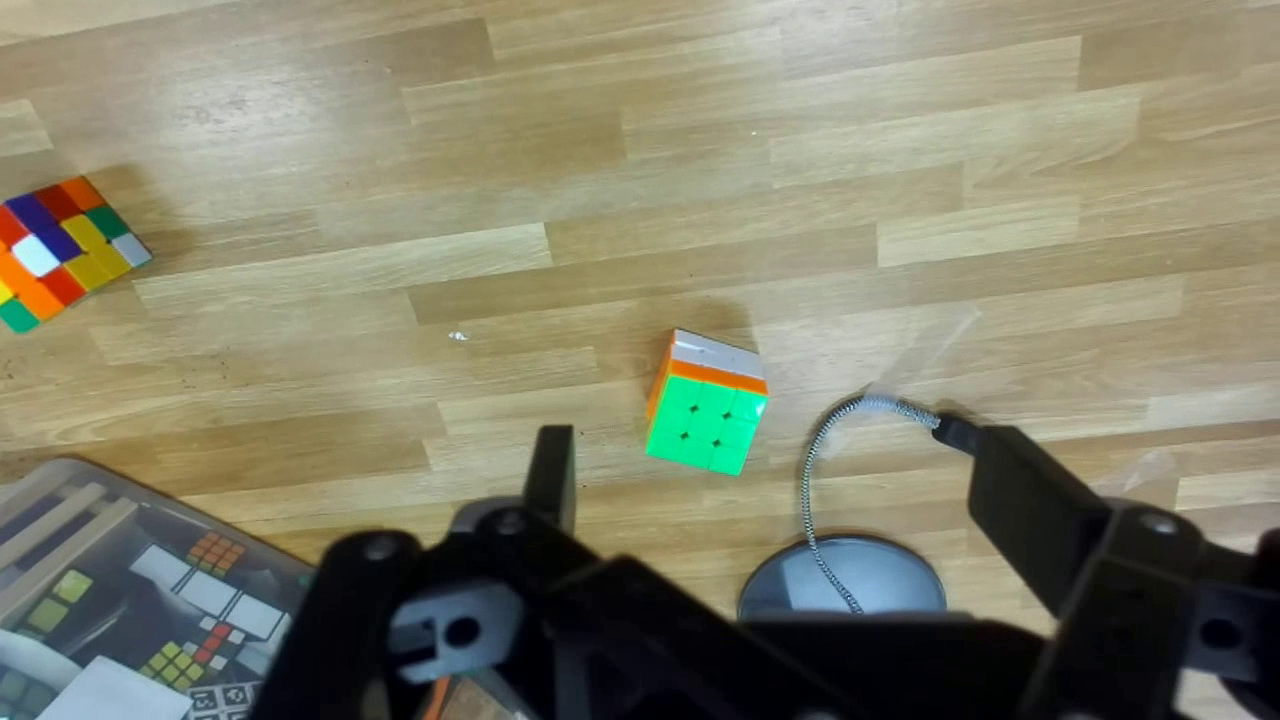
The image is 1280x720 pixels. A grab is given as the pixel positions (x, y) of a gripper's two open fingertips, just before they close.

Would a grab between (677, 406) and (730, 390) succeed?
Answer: No

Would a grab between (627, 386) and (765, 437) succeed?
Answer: Yes

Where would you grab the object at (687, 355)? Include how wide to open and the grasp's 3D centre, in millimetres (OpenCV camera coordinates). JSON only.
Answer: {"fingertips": [[645, 350], [756, 443]], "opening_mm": 90, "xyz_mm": [36, 20, 423]}

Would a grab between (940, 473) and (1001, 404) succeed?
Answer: No

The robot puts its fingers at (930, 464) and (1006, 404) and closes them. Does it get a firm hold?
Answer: No

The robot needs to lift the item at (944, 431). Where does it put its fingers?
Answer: [[926, 451], [959, 391]]

